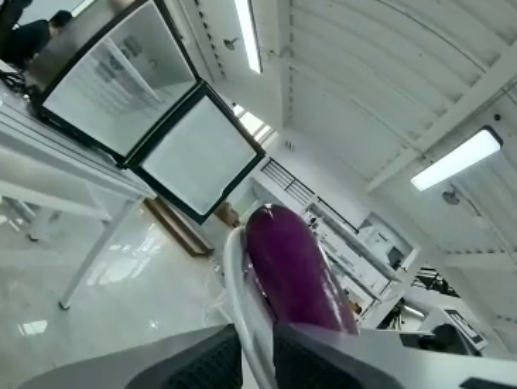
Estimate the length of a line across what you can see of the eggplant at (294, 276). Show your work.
Physical size ≈ 4.1 cm
Endpoints: (263, 292), (325, 261)
Size in pixels = √((325 - 263)² + (292 - 261)²) = 69 px
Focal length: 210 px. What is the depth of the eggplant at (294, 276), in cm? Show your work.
Depth = focal length × physical size / size in pixels = 210 × 4.1 / 69 = 12.5 cm
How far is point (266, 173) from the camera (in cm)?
460.3
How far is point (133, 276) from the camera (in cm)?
161.0
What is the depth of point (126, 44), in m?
0.606
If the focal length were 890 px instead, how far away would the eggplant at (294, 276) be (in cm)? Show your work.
Depth = focal length × physical size / size in pixels = 890 × 4.1 / 69 = 52.9 cm
